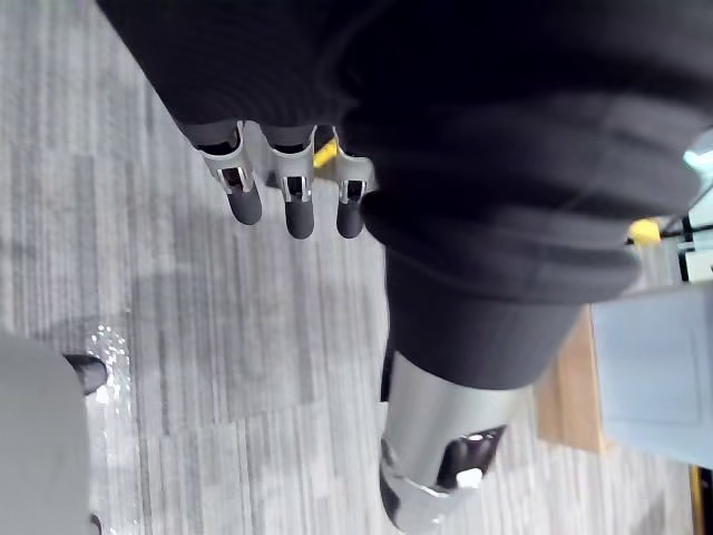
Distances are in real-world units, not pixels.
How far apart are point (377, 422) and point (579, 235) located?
0.816m

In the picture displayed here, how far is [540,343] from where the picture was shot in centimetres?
7.3

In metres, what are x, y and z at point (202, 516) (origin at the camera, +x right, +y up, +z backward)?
(-0.264, -0.388, -0.554)

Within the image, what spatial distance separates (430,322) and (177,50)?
0.239 feet

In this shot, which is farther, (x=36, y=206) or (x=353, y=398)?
(x=353, y=398)

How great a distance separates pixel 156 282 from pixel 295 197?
483 mm

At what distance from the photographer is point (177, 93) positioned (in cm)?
7.7

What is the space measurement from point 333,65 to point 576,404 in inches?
53.54

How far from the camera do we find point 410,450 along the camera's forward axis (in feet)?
0.337

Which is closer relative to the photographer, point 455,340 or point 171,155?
point 455,340

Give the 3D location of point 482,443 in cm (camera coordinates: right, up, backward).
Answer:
(3.3, -4.6, -9.5)

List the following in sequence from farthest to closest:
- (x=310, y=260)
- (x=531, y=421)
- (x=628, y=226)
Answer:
1. (x=531, y=421)
2. (x=310, y=260)
3. (x=628, y=226)

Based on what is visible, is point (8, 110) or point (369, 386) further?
point (369, 386)

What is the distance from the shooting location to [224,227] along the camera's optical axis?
61.2cm

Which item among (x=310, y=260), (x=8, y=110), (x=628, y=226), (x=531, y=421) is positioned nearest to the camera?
(x=628, y=226)

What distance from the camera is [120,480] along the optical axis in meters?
0.494

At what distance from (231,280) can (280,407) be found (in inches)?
10.23

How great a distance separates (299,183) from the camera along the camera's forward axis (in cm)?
15.0

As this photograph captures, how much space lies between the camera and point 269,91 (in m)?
0.072

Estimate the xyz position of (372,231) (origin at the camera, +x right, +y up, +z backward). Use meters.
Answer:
(0.002, 0.010, -0.074)

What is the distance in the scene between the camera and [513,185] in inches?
2.11

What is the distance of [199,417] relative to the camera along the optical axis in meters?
0.563

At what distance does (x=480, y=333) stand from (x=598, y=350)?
1256mm
